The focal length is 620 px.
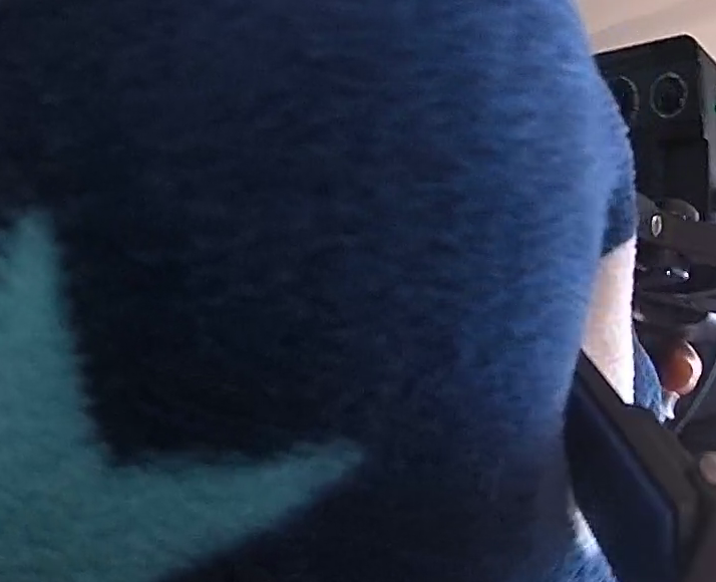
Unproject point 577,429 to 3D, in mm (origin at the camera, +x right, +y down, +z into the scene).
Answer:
(38, 25, 100)

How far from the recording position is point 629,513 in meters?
0.083

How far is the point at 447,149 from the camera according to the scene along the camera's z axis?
0.221 ft

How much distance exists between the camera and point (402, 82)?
64 mm

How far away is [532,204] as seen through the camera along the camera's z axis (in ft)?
0.243

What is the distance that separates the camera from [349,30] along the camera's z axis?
61 mm

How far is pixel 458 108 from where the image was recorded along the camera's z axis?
0.218ft

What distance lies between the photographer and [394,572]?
8.2cm

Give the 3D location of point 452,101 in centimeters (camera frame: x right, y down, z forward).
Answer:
(1.1, -2.1, 6.6)

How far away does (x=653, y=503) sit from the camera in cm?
7.7

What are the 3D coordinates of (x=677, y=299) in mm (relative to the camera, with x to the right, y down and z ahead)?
(111, 7, 194)

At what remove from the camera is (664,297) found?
0.194m
